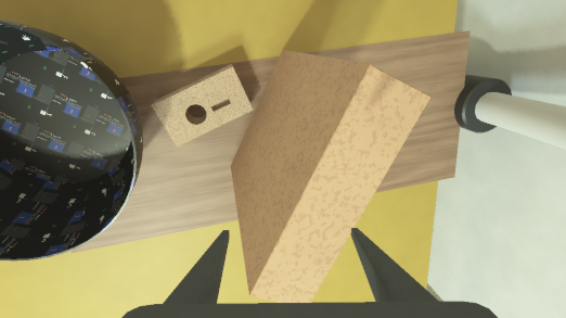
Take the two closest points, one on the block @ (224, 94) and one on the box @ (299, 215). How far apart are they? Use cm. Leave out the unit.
1.1
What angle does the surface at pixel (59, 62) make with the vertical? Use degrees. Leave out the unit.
90
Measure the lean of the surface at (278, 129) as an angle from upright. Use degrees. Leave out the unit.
0
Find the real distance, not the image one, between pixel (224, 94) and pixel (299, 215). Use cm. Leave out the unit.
22.6
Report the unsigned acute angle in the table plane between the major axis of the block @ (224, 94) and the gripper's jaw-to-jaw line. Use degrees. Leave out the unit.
22
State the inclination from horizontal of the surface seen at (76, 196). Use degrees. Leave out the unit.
66
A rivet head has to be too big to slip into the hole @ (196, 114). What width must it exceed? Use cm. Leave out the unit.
2.7
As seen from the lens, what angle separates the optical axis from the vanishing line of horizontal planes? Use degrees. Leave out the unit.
65
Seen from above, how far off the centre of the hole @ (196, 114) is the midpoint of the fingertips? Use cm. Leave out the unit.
5.9
